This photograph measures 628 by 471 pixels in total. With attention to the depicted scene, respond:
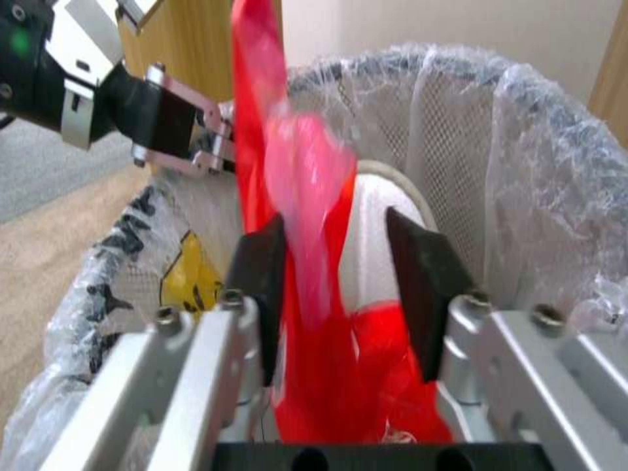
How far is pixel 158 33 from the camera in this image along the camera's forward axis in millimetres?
505

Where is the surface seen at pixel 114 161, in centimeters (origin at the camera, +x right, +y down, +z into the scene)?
(-68.1, -17.8, 106.4)

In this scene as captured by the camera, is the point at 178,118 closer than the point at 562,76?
Yes

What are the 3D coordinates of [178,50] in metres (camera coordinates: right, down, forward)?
(-0.235, -0.233, 0.540)

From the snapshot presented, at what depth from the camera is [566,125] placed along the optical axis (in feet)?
0.537

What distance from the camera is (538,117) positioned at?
172mm

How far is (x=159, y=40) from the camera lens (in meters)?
0.510

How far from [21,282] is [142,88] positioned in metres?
0.767

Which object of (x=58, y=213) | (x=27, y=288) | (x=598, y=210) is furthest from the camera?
(x=58, y=213)

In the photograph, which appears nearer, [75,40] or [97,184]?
[75,40]

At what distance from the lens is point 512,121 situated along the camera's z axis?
0.182m

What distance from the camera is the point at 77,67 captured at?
152mm

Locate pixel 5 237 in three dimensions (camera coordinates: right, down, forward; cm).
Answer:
(-77.9, 1.1, 78.4)

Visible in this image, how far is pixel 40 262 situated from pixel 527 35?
1.185 m

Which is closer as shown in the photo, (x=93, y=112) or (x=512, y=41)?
(x=93, y=112)

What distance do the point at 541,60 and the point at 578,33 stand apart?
69 mm

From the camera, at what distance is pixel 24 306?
0.637 m

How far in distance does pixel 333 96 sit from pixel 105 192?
3.112 ft

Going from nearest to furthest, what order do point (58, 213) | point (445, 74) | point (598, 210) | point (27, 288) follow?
1. point (598, 210)
2. point (445, 74)
3. point (27, 288)
4. point (58, 213)

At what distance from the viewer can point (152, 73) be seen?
0.555 feet

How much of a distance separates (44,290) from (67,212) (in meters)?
0.252

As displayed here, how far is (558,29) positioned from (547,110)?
2.321 feet

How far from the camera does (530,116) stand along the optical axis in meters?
0.175
